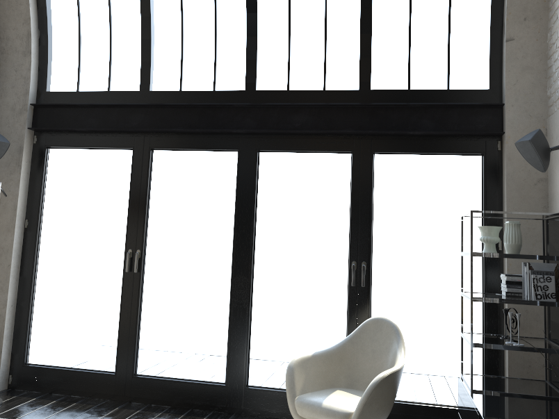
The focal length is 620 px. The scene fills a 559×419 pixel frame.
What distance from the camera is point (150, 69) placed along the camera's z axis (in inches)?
221

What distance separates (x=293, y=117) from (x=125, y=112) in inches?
62.1

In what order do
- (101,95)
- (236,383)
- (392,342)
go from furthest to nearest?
(101,95)
(236,383)
(392,342)

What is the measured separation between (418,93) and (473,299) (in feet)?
6.24

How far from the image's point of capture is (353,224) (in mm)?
5239

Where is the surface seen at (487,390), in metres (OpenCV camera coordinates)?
(1.32, 1.14, 4.07)

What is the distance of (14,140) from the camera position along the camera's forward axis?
5700 mm

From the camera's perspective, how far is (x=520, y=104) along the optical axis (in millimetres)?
4943

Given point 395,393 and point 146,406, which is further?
point 146,406

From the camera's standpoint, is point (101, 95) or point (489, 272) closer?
point (489, 272)

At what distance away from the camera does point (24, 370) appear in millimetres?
5658

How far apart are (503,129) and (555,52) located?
0.71m

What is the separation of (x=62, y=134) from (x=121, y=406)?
253 cm

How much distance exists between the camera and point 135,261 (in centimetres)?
550

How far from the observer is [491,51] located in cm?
510

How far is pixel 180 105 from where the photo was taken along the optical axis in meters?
5.49

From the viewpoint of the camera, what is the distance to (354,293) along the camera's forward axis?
5.20 meters

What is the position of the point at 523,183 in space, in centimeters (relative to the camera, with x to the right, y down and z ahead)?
(191, -21, 490)

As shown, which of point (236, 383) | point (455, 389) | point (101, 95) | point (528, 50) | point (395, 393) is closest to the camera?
point (395, 393)

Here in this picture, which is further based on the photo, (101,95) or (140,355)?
(140,355)

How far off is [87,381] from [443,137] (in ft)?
12.3

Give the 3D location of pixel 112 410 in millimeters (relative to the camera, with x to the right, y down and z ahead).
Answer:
(-1377, 1650, 5194)

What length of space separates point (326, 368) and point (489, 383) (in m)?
1.09
